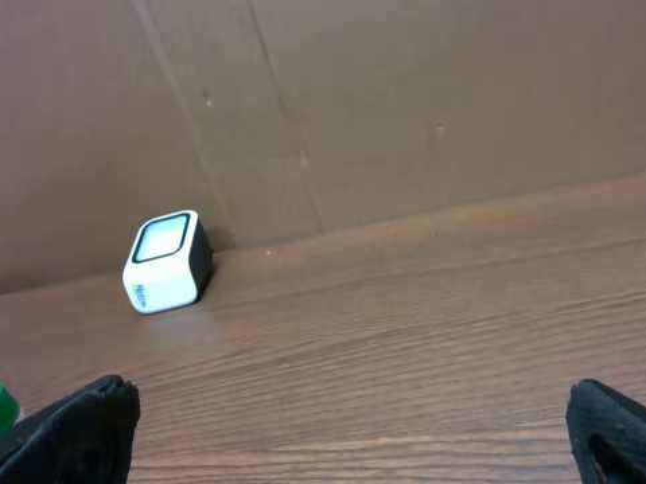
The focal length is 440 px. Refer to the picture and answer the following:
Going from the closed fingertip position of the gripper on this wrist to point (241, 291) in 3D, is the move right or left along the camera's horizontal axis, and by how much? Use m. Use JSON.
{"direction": "left", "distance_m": 0.110}

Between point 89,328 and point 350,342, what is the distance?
387mm

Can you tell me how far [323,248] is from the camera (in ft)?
2.013

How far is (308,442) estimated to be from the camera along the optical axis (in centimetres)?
32.0

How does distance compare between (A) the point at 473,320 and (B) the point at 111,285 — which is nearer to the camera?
(A) the point at 473,320

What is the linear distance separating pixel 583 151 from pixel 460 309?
12.15 inches

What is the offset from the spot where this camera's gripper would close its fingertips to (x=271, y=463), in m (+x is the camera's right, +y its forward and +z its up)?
(-0.044, 0.221, -0.124)

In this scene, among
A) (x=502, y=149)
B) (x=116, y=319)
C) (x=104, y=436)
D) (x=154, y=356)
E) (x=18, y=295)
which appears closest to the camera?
(x=104, y=436)

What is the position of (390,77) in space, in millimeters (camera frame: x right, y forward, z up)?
(87, 545, 209)

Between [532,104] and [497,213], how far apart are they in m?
0.143

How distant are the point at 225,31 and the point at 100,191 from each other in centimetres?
33.1

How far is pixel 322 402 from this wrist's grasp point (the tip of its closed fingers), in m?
0.273

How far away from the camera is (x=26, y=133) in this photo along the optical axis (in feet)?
2.280

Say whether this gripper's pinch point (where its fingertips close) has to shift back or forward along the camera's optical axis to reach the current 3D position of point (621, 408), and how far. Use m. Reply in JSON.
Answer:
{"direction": "back", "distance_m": 0.022}

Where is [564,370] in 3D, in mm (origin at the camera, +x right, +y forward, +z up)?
(176, 302, -94)

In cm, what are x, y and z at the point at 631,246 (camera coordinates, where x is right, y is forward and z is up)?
(30.4, 40.1, -0.5)

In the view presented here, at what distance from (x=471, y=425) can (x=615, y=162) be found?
43.8 centimetres

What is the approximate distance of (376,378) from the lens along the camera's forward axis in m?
0.356

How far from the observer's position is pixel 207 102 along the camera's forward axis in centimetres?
61.0

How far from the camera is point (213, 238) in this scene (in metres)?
0.712

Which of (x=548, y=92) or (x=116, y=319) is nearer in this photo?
(x=548, y=92)

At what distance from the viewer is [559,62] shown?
0.497 metres

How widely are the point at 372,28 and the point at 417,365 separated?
0.398m

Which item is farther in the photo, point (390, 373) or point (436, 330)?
point (436, 330)

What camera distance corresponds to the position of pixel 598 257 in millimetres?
403

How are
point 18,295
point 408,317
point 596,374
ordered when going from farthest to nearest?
1. point 18,295
2. point 408,317
3. point 596,374

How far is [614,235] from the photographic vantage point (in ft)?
1.397
